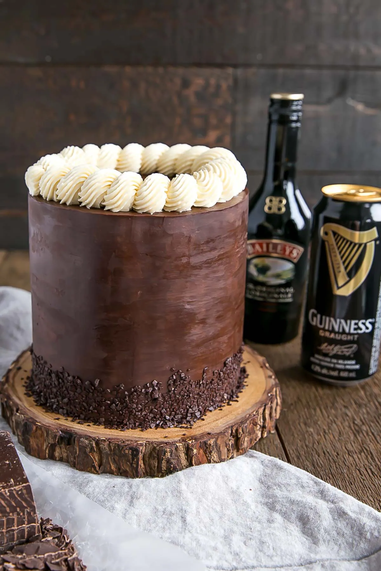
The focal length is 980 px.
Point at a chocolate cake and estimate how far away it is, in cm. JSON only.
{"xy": [136, 303], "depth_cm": 68.2}
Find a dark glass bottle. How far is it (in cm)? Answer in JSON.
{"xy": [278, 233], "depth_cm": 86.7}
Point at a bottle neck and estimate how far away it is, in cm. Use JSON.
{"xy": [281, 151], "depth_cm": 85.5}
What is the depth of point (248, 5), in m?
1.14
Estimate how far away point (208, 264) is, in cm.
69.6
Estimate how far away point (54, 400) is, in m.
0.72
